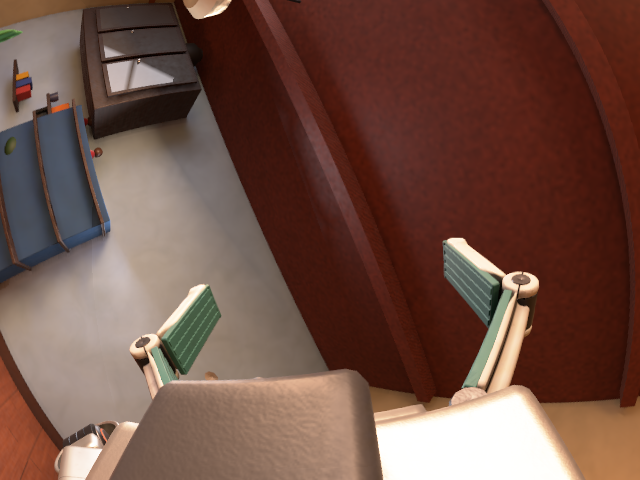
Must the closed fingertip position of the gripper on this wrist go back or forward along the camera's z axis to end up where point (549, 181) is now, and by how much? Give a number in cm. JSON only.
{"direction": "forward", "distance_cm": 117.1}

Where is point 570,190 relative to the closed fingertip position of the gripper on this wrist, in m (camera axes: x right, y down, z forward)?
(1.487, -0.320, 1.090)

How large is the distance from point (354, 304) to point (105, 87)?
3329 mm

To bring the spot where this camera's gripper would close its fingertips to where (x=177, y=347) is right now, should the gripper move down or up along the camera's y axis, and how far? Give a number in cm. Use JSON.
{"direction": "down", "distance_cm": 2.8}

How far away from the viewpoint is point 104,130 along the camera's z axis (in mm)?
2326

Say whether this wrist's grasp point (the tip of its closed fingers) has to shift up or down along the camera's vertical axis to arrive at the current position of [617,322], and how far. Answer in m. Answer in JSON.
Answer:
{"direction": "down", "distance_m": 0.542}

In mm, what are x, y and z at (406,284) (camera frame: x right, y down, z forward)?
(739, 380, 2392)

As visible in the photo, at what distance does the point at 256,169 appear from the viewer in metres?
3.206

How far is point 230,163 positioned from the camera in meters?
3.474

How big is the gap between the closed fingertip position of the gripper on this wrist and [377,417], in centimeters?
12.0

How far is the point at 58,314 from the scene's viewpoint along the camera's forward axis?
1898 mm

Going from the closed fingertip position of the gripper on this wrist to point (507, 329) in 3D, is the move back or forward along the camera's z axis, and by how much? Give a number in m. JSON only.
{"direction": "back", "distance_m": 0.090}

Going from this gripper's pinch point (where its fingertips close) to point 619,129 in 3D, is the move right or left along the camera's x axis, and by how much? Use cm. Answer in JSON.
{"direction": "right", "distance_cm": 150.5}

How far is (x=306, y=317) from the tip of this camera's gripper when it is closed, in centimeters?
362.0

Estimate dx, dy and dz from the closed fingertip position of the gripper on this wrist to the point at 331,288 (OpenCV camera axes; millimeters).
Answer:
(120, 495, 2918)

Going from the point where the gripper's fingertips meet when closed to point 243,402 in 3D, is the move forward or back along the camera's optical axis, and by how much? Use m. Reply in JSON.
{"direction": "back", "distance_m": 0.140}

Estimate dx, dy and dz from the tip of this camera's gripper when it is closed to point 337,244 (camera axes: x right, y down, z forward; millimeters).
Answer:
(164, 18, 2608)

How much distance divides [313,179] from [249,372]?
7.485ft

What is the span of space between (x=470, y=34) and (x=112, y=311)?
3672mm

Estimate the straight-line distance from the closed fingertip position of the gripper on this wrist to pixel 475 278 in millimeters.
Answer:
85
